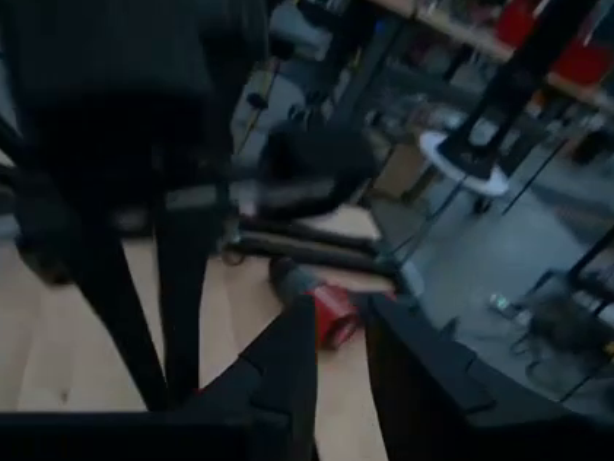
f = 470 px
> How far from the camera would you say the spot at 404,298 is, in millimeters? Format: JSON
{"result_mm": 721}
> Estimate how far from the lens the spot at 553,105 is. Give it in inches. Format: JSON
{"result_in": 114}
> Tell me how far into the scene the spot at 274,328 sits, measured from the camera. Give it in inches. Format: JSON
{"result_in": 3}
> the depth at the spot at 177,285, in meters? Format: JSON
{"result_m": 0.16}
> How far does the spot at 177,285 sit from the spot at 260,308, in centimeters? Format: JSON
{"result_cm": 48}
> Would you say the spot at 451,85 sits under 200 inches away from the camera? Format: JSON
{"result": true}
